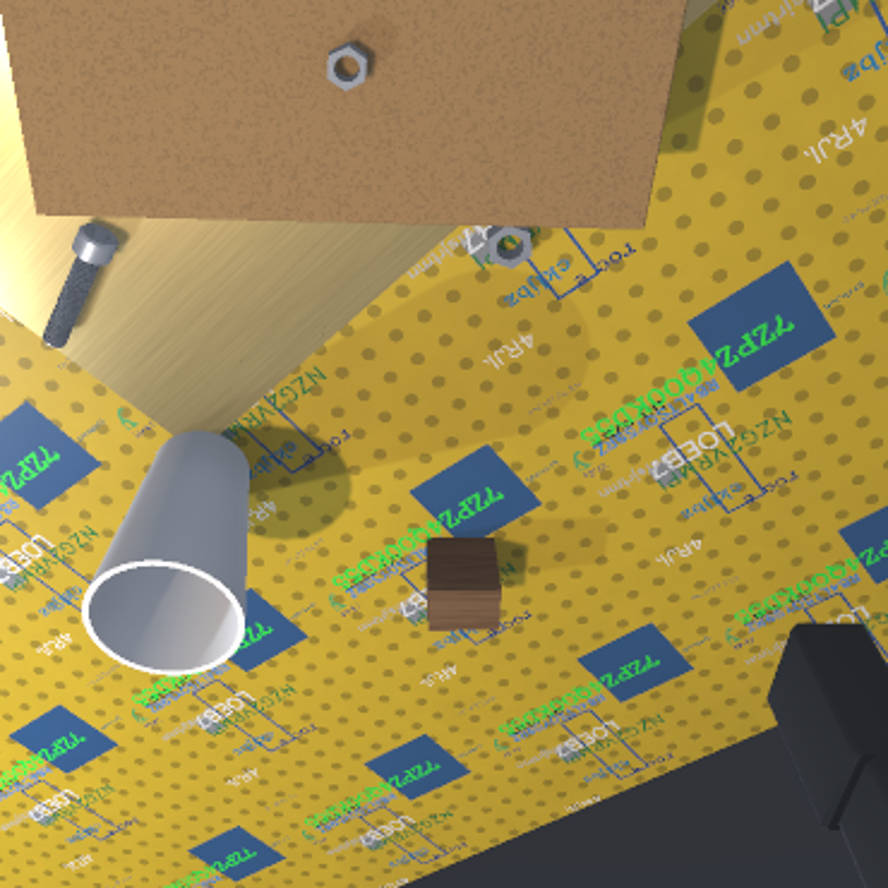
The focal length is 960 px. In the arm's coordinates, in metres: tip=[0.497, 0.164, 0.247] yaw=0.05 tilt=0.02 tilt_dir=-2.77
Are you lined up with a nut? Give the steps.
Nut: at (339, 78)
Spot straight below the gripper: (375, 52)
Offset right in the picture ≈ -0.011 m
Offset up in the picture ≈ -0.007 m
Picture right, in the arm's axes = (cos(yaw), sin(yaw)) = (cos(0.05), sin(0.05)) = (0.999, 0.050)
Picture up, in the arm's axes = (-sin(yaw), cos(yaw)) = (-0.050, 0.999)
Move = offset right * picture right + offset up * picture up = -0.011 * (0.999, 0.050) + (-0.007) * (-0.050, 0.999) = (-0.011, -0.008) m
Goal = tip + move = (0.497, 0.164) + (-0.011, -0.008) = (0.486, 0.156) m
Length of the move = sqrt((-0.011)^2 + (-0.008)^2) = 0.014 m
Lined up (within 0.02 m)? 0.014 < 0.02, so yes
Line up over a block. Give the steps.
Block: at (462, 584)
Spot straight below the gripper: (375, 52)
Offset right in the picture ≈ 0.051 m
Offset up in the picture ≈ -0.289 m
Picture right, in the arm's axes = (cos(yaw), sin(yaw)) = (cos(0.05), sin(0.05)) = (0.999, 0.050)
Picture up, in the arm's axes = (-sin(yaw), cos(yaw)) = (-0.050, 0.999)
Move = offset right * picture right + offset up * picture up = 0.051 * (0.999, 0.050) + (-0.289) * (-0.050, 0.999) = (0.065, -0.286) m
Goal = tip + move = (0.497, 0.164) + (0.065, -0.286) = (0.562, -0.122) m
Length of the move = sqrt(0.065^2 + (-0.286)^2) = 0.293 m
Lined up before the move (within 0.02 m)? 0.293 >= 0.02, so no
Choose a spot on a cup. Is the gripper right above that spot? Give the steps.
Cup: at (188, 536)
Spot straight below the gripper: (375, 52)
Offset right in the picture ≈ -0.081 m
Offset up in the picture ≈ -0.208 m
Picture right, in the arm's axes = (cos(yaw), sin(yaw)) = (cos(0.05), sin(0.05)) = (0.999, 0.050)
Picture up, in the arm's axes = (-sin(yaw), cos(yaw)) = (-0.050, 0.999)
Move = offset right * picture right + offset up * picture up = -0.081 * (0.999, 0.050) + (-0.208) * (-0.050, 0.999) = (-0.071, -0.212) m
Goal = tip + move = (0.497, 0.164) + (-0.071, -0.212) = (0.426, -0.048) m
Length of the move = sqrt((-0.071)^2 + (-0.212)^2) = 0.224 m
Lined up (within 0.02 m)? 0.224 >= 0.02, so no
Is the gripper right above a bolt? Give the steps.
Bolt: at (80, 279)
Spot straight below the gripper: (375, 52)
Offset right in the picture ≈ -0.135 m
Offset up in the picture ≈ -0.119 m
Picture right, in the arm's axes = (cos(yaw), sin(yaw)) = (cos(0.05), sin(0.05)) = (0.999, 0.050)
Picture up, in the arm's axes = (-sin(yaw), cos(yaw)) = (-0.050, 0.999)
Move = offset right * picture right + offset up * picture up = -0.135 * (0.999, 0.050) + (-0.119) * (-0.050, 0.999) = (-0.129, -0.126) m
Goal = tip + move = (0.497, 0.164) + (-0.129, -0.126) = (0.368, 0.038) m
Length of the move = sqrt((-0.129)^2 + (-0.126)^2) = 0.180 m
Lined up (within 0.02 m)? 0.180 >= 0.02, so no
